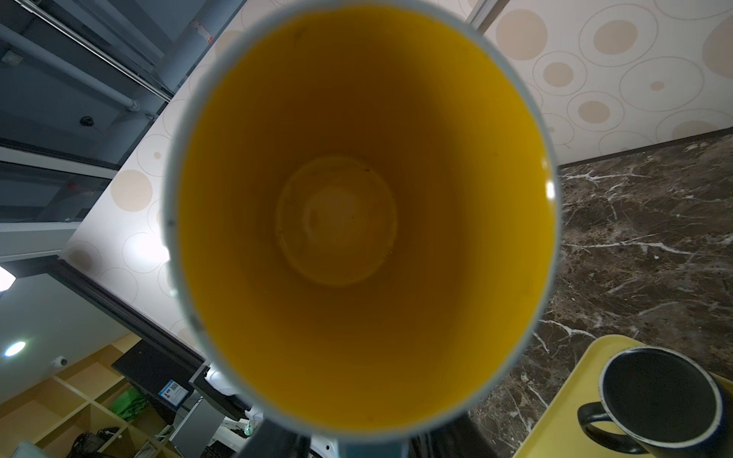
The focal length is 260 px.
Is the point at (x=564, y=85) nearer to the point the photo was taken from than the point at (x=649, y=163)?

Nope

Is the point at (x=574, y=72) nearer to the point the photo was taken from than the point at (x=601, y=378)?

Nope

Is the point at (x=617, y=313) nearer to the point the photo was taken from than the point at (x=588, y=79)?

Yep

